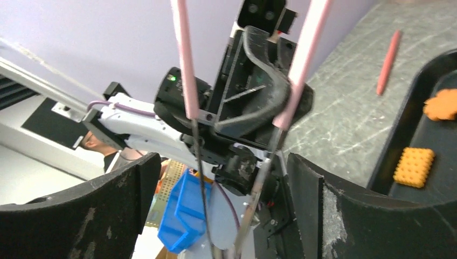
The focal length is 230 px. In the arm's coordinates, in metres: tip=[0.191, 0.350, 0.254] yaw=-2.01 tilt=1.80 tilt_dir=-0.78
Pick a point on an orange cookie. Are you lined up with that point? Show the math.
Orange cookie: pixel (440, 108)
Spot straight below the gripper: below the picture
Error right in the picture ≈ 0.130 m
Error up in the picture ≈ 0.140 m
Picture right, in the arm's axes = (cos(yaw), sin(yaw)) = (cos(-2.01), sin(-2.01)) = (-0.425, -0.905)
Picture up, in the arm's axes = (-sin(yaw), cos(yaw)) = (0.905, -0.425)
Move = error right × picture right + error up × picture up = 0.130 × (-0.425, -0.905) + 0.140 × (0.905, -0.425) = (0.071, -0.177) m
Target = tip + move = (0.191, 0.350) + (0.071, -0.177) = (0.262, 0.173) m
Length of the move = √(0.071² + (-0.177)²) = 0.191 m
Lined up (within 0.02 m)? 0.191 ≥ 0.02, so no
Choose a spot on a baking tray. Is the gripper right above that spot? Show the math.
Baking tray: pixel (416, 132)
Spot straight below the gripper: below the picture
Error right in the picture ≈ 0.094 m
Error up in the picture ≈ 0.149 m
Picture right, in the arm's axes = (cos(yaw), sin(yaw)) = (cos(-2.01), sin(-2.01)) = (-0.425, -0.905)
Picture up, in the arm's axes = (-sin(yaw), cos(yaw)) = (0.905, -0.425)
Move = error right × picture right + error up × picture up = 0.094 × (-0.425, -0.905) + 0.149 × (0.905, -0.425) = (0.095, -0.148) m
Target = tip + move = (0.191, 0.350) + (0.095, -0.148) = (0.286, 0.202) m
Length of the move = √(0.095² + (-0.148)²) = 0.176 m
Lined up (within 0.02 m)? 0.176 ≥ 0.02, so no
